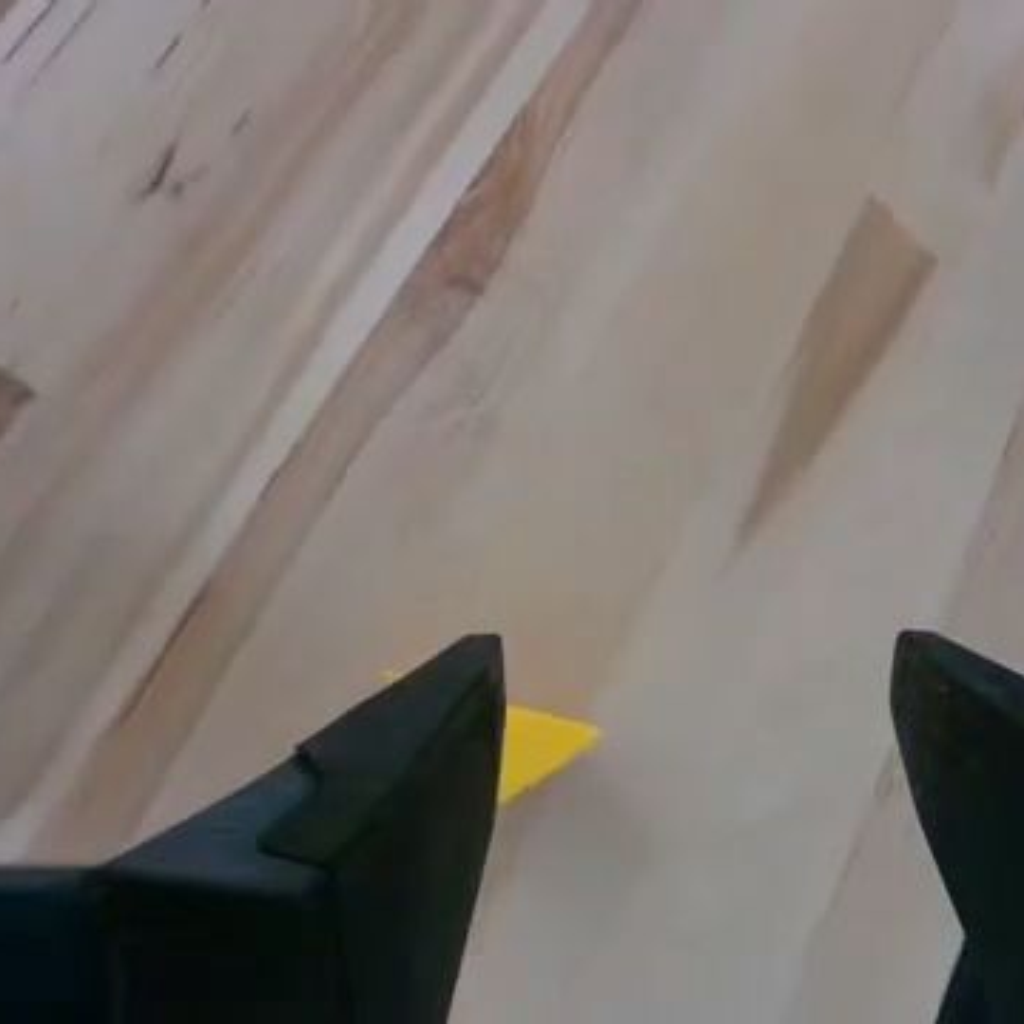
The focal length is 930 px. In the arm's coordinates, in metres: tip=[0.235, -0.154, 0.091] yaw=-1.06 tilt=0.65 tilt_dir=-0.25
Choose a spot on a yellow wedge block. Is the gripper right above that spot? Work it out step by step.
Yellow wedge block: at (547, 740)
Going straight down, the gripper lands at: (452, 653)
Gap right in the picture ~ 0.010 m
Gap up in the picture ~ -0.016 m
Picture right, in the arm's axes = (cos(yaw), sin(yaw)) = (cos(-1.06), sin(-1.06)) = (0.489, -0.872)
Picture up, in the arm's axes = (-sin(yaw), cos(yaw)) = (0.872, 0.489)
Move = gap right * picture right + gap up * picture up = 0.010 * (0.489, -0.872) + (-0.016) * (0.872, 0.489) = (-0.009, -0.017) m
Goal = tip + move = (0.235, -0.154) + (-0.009, -0.017) = (0.226, -0.171) m
Distance to move = sqrt((-0.009)**2 + (-0.017)**2) = 0.019 m
Lined up (within 0.02 m)? 0.019 < 0.02, so yes
